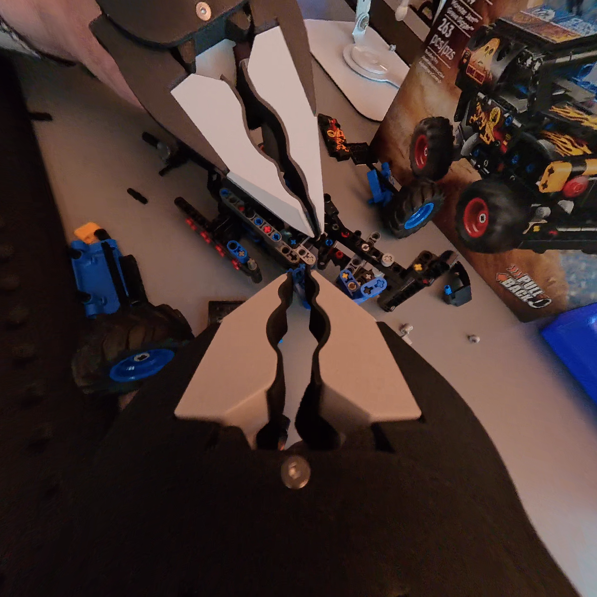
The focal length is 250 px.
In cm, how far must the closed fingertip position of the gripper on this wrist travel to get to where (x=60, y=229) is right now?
17.1

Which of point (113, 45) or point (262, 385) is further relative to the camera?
point (113, 45)

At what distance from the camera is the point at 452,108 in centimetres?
22.1

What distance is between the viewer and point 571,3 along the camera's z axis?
0.497 feet

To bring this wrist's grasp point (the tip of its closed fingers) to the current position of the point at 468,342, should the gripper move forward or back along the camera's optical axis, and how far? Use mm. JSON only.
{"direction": "forward", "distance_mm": 78}

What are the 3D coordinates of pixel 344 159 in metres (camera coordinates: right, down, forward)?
(0.053, -0.159, 0.285)

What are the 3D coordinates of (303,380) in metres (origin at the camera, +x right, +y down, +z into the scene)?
(0.003, 0.059, 0.182)

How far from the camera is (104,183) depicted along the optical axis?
0.202 metres

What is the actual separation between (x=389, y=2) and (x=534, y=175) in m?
0.596

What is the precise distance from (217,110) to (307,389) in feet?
0.568

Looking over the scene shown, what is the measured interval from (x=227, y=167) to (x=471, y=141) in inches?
8.69

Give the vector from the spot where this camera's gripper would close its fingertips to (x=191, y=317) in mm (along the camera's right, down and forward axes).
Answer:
(-77, 28, 27)

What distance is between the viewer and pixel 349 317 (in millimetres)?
97

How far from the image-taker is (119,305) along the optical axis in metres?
0.165

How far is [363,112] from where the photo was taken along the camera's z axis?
32.9cm

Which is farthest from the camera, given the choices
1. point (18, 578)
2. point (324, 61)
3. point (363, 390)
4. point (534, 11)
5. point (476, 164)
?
point (324, 61)

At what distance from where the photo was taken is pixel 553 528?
0.184 meters

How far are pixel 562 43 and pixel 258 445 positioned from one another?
0.320 m

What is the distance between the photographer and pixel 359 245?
159 mm

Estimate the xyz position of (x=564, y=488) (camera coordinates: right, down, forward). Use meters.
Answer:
(0.211, 0.150, 0.198)

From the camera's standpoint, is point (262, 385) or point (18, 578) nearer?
point (262, 385)

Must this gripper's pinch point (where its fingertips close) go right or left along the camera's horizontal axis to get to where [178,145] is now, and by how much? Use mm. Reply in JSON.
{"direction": "left", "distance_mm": 113}

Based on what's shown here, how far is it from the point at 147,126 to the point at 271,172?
184 mm

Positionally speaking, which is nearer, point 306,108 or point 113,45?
point 113,45

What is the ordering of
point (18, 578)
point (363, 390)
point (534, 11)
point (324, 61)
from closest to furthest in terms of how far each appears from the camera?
point (363, 390)
point (18, 578)
point (534, 11)
point (324, 61)

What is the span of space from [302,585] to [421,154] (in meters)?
0.320

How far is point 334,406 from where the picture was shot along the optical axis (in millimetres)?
70
